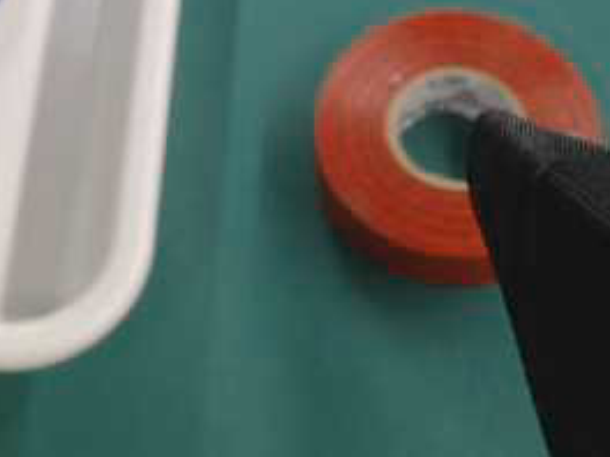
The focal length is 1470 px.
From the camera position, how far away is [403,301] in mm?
385

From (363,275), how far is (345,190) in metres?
0.024

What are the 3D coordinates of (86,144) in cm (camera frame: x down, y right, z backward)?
(-2.3, -6.0, -40.1)

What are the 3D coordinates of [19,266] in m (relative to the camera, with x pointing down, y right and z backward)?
(0.010, -0.075, -0.385)

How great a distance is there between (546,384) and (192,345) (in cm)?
23.9

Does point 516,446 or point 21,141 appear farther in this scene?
point 21,141

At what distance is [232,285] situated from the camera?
1.265 feet

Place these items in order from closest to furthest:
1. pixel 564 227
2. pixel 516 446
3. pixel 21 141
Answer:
1. pixel 564 227
2. pixel 516 446
3. pixel 21 141

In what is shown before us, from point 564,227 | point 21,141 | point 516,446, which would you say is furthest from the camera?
point 21,141

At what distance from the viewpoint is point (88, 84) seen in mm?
410

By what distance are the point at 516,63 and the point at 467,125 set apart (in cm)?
2.3

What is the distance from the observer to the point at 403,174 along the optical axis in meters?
0.382

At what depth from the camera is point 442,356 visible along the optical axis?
379 millimetres

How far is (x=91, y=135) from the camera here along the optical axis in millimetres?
403

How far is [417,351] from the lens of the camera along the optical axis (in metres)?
0.380

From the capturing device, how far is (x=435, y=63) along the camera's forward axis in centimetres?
39.8

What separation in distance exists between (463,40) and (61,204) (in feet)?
0.386

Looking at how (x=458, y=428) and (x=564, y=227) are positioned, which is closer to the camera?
(x=564, y=227)

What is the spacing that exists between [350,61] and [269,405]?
0.311ft

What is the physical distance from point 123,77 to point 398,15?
90 millimetres

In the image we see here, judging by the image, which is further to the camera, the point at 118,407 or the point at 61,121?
the point at 61,121

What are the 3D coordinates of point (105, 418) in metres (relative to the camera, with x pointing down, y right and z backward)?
(0.047, -0.050, -0.368)

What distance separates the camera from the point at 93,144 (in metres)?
0.401
